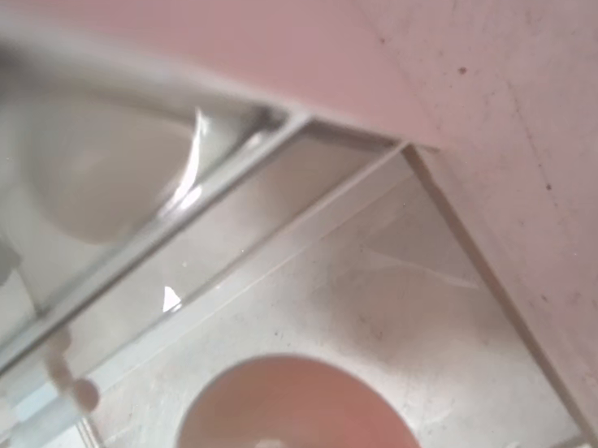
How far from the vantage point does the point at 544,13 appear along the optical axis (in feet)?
0.420

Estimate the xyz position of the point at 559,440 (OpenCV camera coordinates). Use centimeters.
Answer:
(6.3, 4.9, 13.5)

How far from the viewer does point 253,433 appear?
9.8cm

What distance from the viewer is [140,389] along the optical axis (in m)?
0.184

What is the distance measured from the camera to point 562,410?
0.441 ft

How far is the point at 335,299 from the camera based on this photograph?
15.5cm

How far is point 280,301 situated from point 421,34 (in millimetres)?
79

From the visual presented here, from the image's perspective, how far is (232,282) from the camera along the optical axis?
16.7 cm

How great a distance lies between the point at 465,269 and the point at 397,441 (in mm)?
54

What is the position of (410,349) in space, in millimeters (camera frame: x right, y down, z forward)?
(30, 31, 148)

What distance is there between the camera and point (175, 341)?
177 millimetres

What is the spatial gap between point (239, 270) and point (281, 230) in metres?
0.019

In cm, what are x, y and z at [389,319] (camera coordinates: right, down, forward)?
(2.4, 2.4, 14.9)

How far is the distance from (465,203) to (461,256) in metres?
0.013

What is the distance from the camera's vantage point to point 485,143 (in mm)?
136

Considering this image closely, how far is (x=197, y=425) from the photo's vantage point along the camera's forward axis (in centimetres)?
10.4
